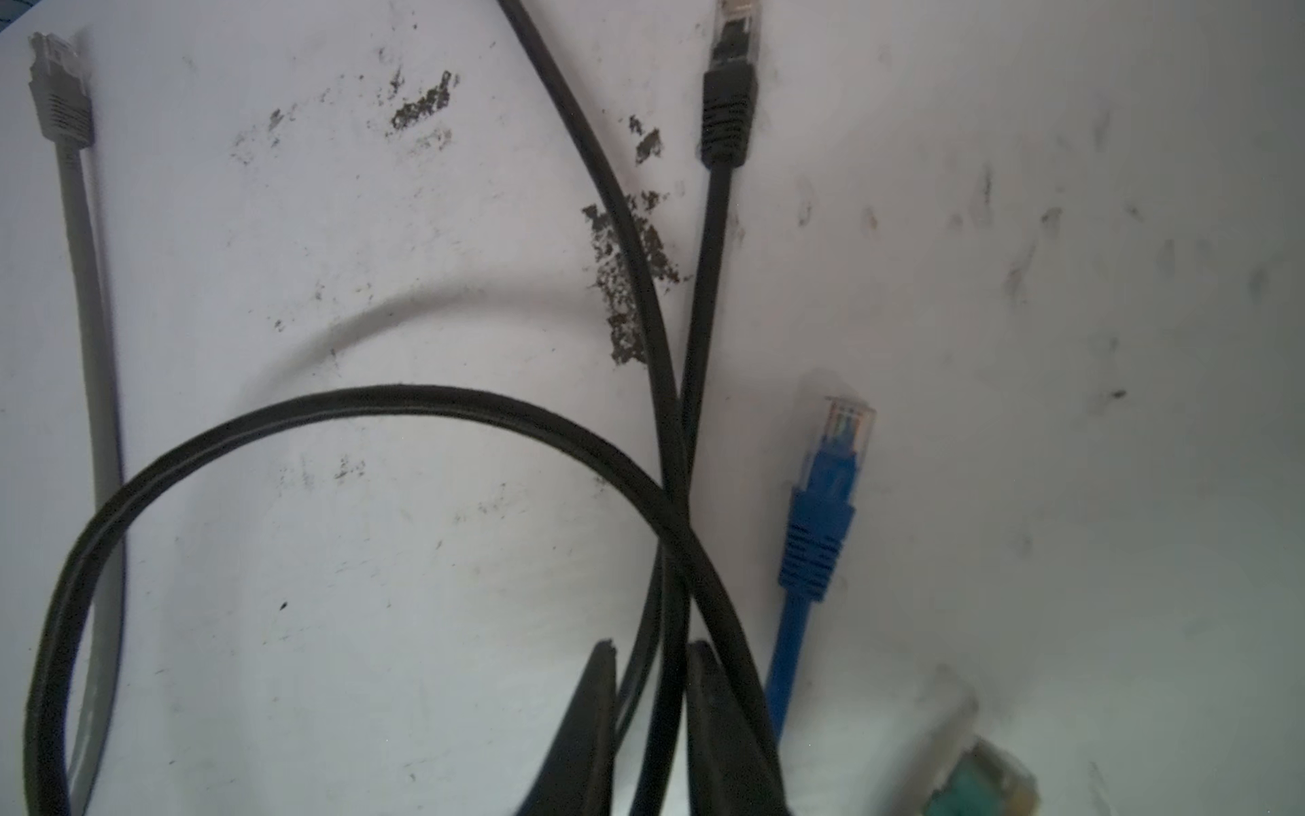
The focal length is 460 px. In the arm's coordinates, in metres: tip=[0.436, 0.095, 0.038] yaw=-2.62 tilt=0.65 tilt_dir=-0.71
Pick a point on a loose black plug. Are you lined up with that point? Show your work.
Loose black plug: at (731, 92)
Spot straight below the gripper: (648, 657)
Gap right in the picture ≈ 0.020 m
Gap up in the picture ≈ 0.129 m
Picture right, in the arm's axes = (cos(yaw), sin(yaw)) = (cos(-2.62), sin(-2.62)) = (-0.867, -0.498)
Picture up, in the arm's axes = (-sin(yaw), cos(yaw)) = (0.498, -0.867)
Move = gap right × picture right + gap up × picture up = 0.020 × (-0.867, -0.498) + 0.129 × (0.498, -0.867) = (0.047, -0.122) m
Goal = tip + move = (0.436, 0.095) + (0.047, -0.122) = (0.483, -0.027) m
Distance to move = √(0.047² + (-0.122)²) = 0.131 m
Lined up (within 0.02 m)? 0.131 ≥ 0.02, so no
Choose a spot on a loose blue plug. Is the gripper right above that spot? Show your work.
Loose blue plug: at (830, 487)
Spot straight below the gripper: (648, 657)
Gap right in the picture ≈ 0.040 m
Gap up in the picture ≈ 0.032 m
Picture right, in the arm's axes = (cos(yaw), sin(yaw)) = (cos(-2.62), sin(-2.62)) = (-0.867, -0.498)
Picture up, in the arm's axes = (-sin(yaw), cos(yaw)) = (0.498, -0.867)
Move = gap right × picture right + gap up × picture up = 0.040 × (-0.867, -0.498) + 0.032 × (0.498, -0.867) = (-0.019, -0.048) m
Goal = tip + move = (0.436, 0.095) + (-0.019, -0.048) = (0.417, 0.047) m
Distance to move = √((-0.019)² + (-0.048)²) = 0.052 m
Lined up (within 0.02 m)? 0.052 ≥ 0.02, so no
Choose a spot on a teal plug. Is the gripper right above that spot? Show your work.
Teal plug: at (989, 777)
Spot straight below the gripper: (648, 657)
Gap right in the picture ≈ 0.070 m
Gap up in the picture ≈ -0.026 m
Picture right, in the arm's axes = (cos(yaw), sin(yaw)) = (cos(-2.62), sin(-2.62)) = (-0.867, -0.498)
Picture up, in the arm's axes = (-sin(yaw), cos(yaw)) = (0.498, -0.867)
Move = gap right × picture right + gap up × picture up = 0.070 × (-0.867, -0.498) + (-0.026) × (0.498, -0.867) = (-0.074, -0.012) m
Goal = tip + move = (0.436, 0.095) + (-0.074, -0.012) = (0.362, 0.083) m
Distance to move = √((-0.074)² + (-0.012)²) = 0.075 m
Lined up (within 0.02 m)? 0.075 ≥ 0.02, so no
